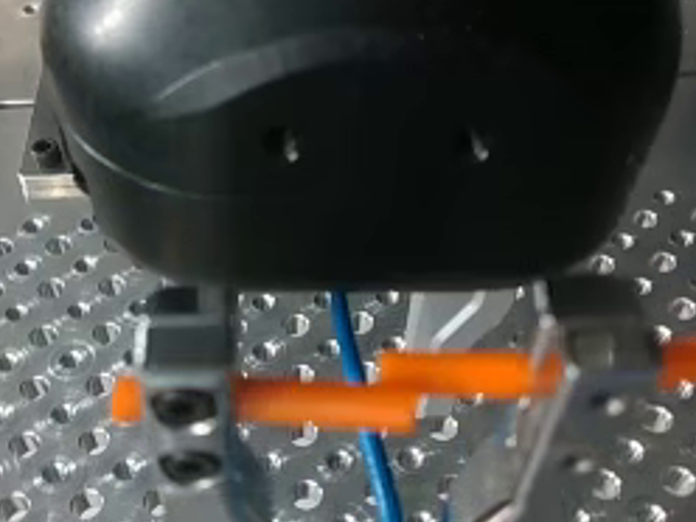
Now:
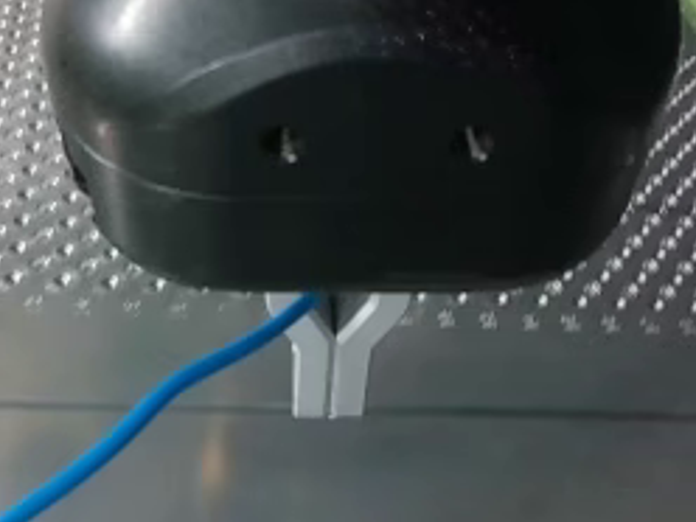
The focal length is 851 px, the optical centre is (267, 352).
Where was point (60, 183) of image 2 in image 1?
out of view
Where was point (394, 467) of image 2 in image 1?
out of view
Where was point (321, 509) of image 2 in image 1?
out of view
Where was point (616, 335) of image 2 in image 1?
out of view
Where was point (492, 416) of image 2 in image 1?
out of view
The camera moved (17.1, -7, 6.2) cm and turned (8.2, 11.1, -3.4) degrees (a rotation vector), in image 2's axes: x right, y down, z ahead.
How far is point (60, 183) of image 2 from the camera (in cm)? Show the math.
Match in image 1: out of view, so can't triangulate
Estimated depth ≈ 41.1 cm
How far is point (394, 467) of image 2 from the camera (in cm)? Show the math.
Match in image 1: out of view, so can't triangulate
Estimated depth ≈ 31.7 cm
